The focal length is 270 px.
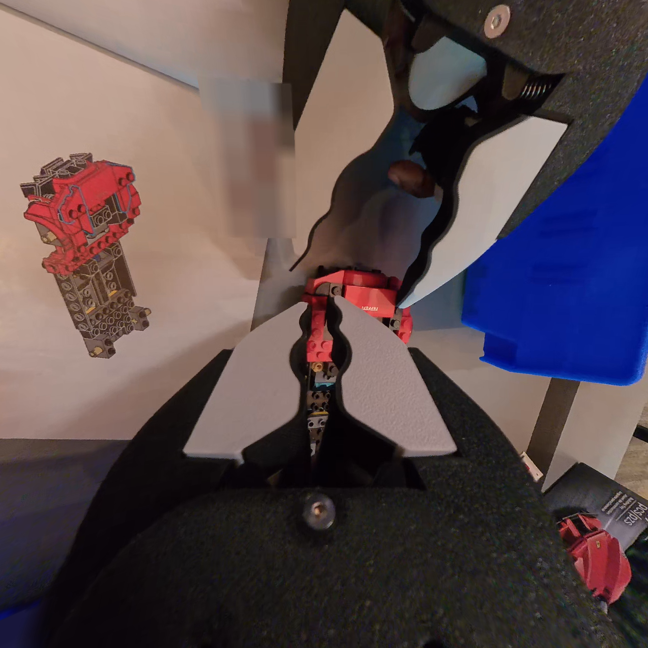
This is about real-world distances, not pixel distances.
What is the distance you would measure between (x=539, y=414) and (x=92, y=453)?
1.197ft

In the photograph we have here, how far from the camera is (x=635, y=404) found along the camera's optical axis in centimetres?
32.9

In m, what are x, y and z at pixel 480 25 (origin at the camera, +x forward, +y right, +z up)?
(0.071, 0.041, 0.078)

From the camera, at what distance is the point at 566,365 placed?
131 mm

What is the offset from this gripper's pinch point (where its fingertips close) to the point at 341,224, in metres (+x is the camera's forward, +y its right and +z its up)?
(0.022, 0.011, 0.051)

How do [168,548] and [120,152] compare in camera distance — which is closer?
[168,548]

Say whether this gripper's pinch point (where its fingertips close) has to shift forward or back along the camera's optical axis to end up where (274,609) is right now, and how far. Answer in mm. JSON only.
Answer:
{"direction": "back", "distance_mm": 104}

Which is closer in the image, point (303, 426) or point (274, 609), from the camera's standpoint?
point (274, 609)

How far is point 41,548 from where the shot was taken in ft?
0.50

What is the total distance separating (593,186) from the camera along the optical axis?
11.8 cm

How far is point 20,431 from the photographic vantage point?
135 mm

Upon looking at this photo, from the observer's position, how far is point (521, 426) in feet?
0.88

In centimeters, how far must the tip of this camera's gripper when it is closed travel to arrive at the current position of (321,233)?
4.8

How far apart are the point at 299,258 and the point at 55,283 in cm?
11.4

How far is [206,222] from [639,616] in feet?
1.40

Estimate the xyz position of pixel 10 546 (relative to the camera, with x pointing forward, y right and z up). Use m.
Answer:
(0.146, -0.168, -0.120)

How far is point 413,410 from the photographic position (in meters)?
0.07

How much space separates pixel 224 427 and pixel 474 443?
0.06 m

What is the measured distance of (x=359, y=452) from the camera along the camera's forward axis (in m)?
0.07

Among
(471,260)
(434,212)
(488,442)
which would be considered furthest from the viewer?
(434,212)

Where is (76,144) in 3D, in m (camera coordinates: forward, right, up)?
(0.118, -0.108, 0.078)

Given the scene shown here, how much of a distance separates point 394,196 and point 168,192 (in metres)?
0.13

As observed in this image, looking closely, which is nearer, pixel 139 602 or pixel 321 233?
pixel 139 602

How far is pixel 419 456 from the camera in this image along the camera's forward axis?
0.06 metres

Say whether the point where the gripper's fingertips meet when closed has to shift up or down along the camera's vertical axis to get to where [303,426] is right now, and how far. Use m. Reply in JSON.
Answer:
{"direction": "down", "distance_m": 0.038}

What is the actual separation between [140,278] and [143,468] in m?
0.11

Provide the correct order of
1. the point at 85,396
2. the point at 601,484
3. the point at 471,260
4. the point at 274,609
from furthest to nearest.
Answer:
the point at 601,484 → the point at 85,396 → the point at 471,260 → the point at 274,609
